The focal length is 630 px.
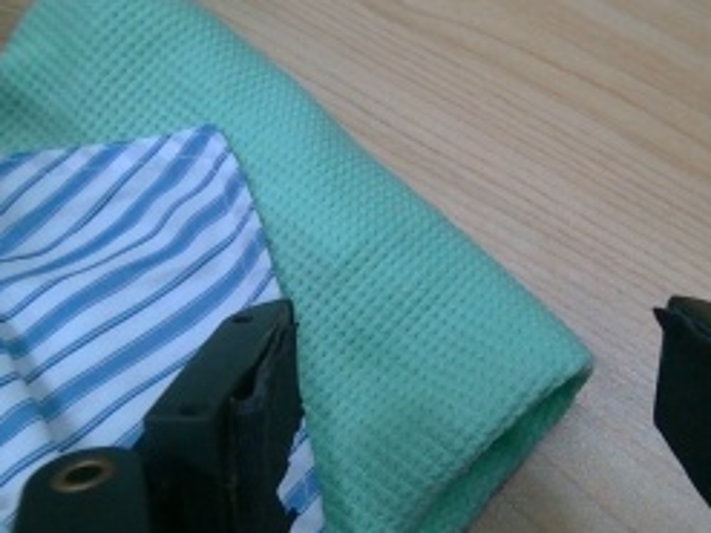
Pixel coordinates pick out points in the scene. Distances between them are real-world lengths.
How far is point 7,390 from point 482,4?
0.17 metres

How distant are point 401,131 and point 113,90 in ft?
0.24

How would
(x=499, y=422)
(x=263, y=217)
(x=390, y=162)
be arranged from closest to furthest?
(x=499, y=422) < (x=263, y=217) < (x=390, y=162)

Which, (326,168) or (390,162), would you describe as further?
(390,162)

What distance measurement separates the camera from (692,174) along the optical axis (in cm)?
16.2

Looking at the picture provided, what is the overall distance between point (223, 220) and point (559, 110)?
0.10 meters

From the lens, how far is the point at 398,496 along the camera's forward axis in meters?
0.12

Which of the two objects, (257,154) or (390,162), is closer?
(257,154)

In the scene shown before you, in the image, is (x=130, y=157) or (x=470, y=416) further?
(x=130, y=157)

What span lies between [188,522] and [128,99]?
0.12m

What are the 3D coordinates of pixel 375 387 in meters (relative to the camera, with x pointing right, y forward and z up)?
(0.004, 0.127, -0.025)

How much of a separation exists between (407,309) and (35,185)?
0.09 meters

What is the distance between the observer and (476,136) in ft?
0.57

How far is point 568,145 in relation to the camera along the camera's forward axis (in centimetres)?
17.0

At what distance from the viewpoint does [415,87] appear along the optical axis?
0.18 m

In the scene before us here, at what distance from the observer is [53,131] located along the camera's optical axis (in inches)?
6.46

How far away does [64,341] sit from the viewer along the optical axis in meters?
0.13

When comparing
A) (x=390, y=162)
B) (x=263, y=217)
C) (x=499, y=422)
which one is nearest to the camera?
(x=499, y=422)

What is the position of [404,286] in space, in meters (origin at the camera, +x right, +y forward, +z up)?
(0.011, 0.132, -0.004)

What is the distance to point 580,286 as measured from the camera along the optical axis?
151 millimetres

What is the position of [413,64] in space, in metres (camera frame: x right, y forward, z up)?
(0.018, 0.188, 0.060)

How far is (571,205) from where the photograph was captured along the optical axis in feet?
0.53

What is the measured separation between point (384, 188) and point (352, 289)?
27 millimetres
